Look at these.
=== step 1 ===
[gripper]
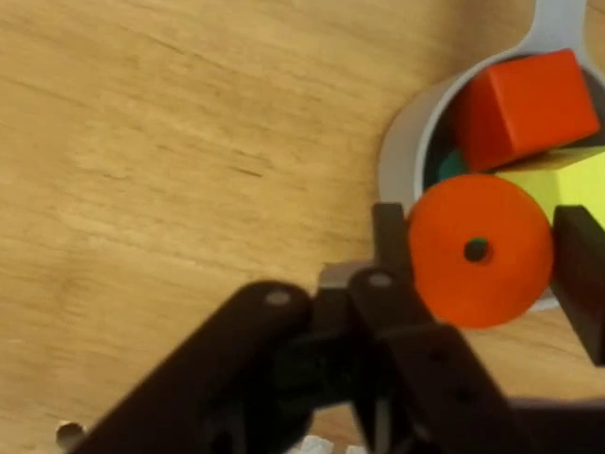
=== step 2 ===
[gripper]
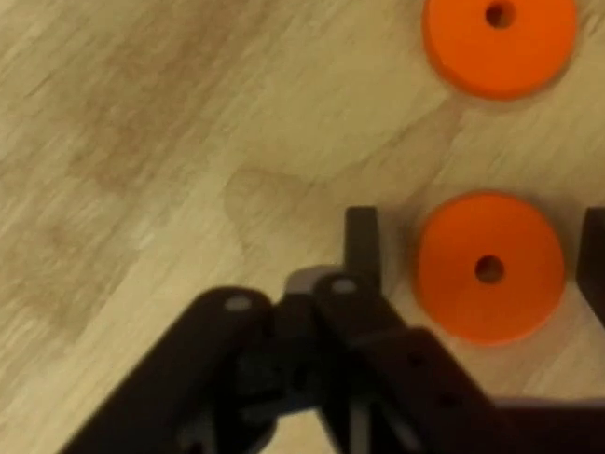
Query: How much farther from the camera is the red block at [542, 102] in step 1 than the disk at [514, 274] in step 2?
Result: 50 mm.
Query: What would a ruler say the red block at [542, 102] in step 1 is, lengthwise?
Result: About 45 mm.
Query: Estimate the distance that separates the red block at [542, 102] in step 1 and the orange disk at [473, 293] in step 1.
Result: About 75 mm.
